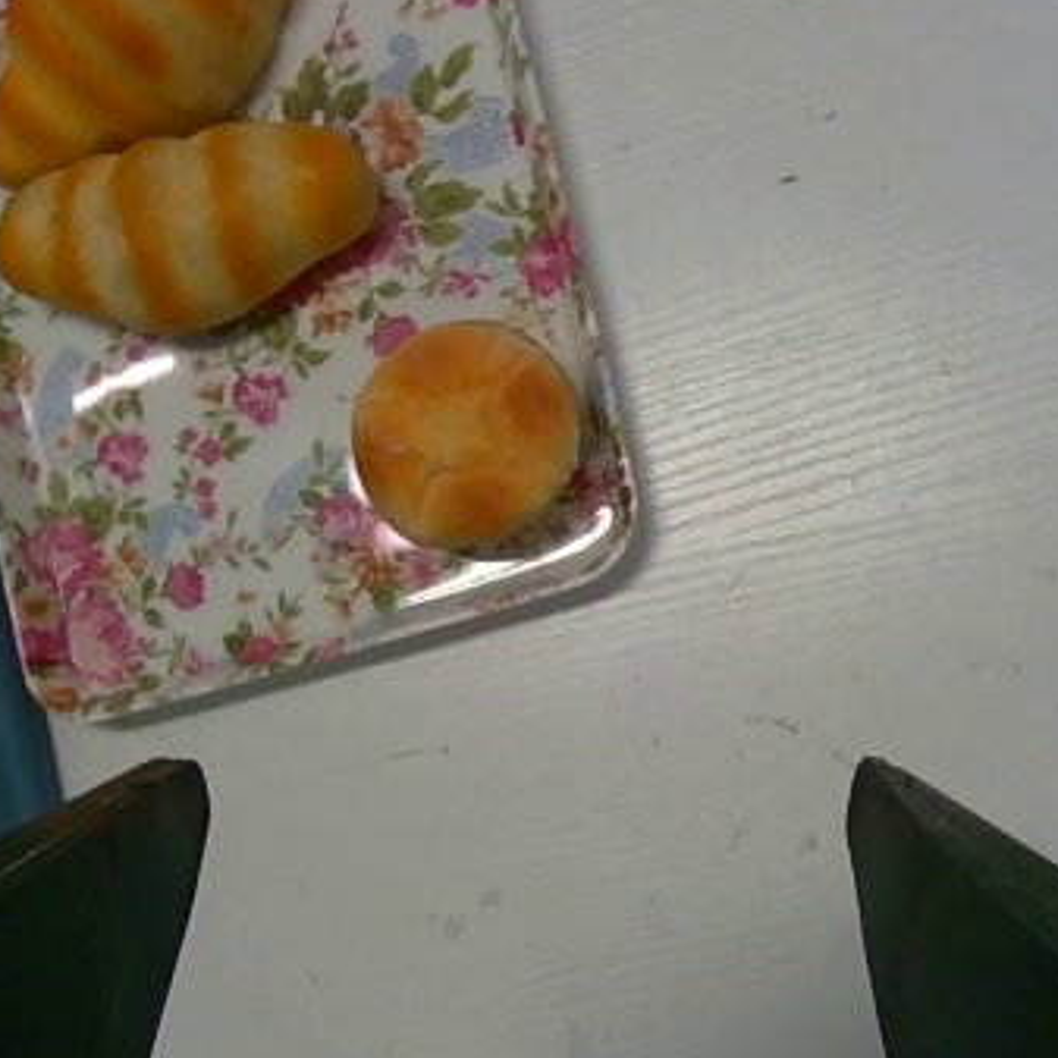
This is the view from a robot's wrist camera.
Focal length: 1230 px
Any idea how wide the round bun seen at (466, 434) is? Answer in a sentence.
For the round bun seen at (466, 434), the width is 6.8 cm.
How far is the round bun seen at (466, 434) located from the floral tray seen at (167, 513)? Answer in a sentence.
The distance separating the round bun seen at (466, 434) and the floral tray seen at (167, 513) is roughly 12.4 cm.
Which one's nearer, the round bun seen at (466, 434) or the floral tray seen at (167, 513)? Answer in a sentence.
Out of the round bun seen at (466, 434) and the floral tray seen at (167, 513), closest to the camera is the round bun.
